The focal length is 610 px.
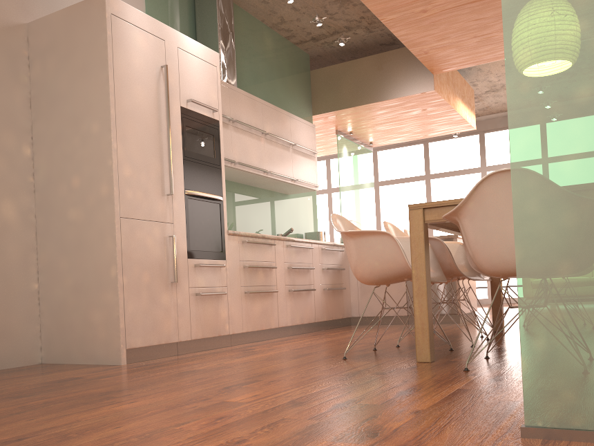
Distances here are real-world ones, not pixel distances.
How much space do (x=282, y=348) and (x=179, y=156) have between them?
153 cm

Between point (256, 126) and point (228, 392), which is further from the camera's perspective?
point (256, 126)

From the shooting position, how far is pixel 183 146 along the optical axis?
4.36 meters

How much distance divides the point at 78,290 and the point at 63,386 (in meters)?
1.11

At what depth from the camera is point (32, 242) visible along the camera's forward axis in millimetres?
3996

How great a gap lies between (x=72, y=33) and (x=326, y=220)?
895 cm

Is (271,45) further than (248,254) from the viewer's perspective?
Yes

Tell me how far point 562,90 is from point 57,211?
327 centimetres

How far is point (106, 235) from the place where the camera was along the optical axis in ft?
12.2

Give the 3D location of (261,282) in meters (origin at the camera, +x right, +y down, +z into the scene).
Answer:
(-0.30, 0.50, 5.09)

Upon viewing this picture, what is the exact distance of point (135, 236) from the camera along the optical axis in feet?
12.6

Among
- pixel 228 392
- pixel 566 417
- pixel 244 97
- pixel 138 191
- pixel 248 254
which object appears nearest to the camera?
pixel 566 417

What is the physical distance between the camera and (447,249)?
12.5 ft

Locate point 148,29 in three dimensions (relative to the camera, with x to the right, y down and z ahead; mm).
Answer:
(-986, -1278, 4179)

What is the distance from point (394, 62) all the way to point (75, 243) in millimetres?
4845

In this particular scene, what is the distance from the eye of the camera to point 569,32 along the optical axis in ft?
5.00

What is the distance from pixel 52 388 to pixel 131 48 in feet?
7.42

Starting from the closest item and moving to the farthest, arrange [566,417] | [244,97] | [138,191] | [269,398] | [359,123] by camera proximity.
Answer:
[566,417] < [269,398] < [138,191] < [244,97] < [359,123]

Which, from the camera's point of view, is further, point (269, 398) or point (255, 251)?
point (255, 251)

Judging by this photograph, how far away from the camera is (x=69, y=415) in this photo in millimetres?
2039

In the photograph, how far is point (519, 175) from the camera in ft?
5.08

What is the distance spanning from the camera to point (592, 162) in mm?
1472

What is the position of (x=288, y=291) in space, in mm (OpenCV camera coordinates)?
(-79, 619, 5481)
